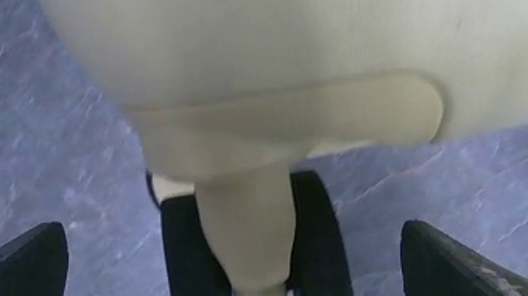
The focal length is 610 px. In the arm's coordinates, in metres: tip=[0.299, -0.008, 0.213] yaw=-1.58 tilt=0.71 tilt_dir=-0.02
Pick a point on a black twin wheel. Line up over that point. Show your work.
Black twin wheel: at (318, 284)
Where the gripper would land: (230, 229)
Gap right in the image ≈ 0.023 m
Gap up in the image ≈ -0.018 m
Image right, in the arm's axes = (cos(yaw), sin(yaw)) = (cos(-1.58), sin(-1.58)) = (-0.009, -1.000)
Image up, in the arm's axes = (-sin(yaw), cos(yaw)) = (1.000, -0.009)
Move = gap right × image right + gap up × image up = 0.023 × (-0.009, -1.000) + (-0.018) × (1.000, -0.009) = (-0.018, -0.023) m
Goal = tip + move = (0.299, -0.008) + (-0.018, -0.023) = (0.281, -0.031) m
Distance to move = √((-0.018)² + (-0.023)²) = 0.029 m
Lined up already (within 0.02 m)? 0.029 ≥ 0.02, so no
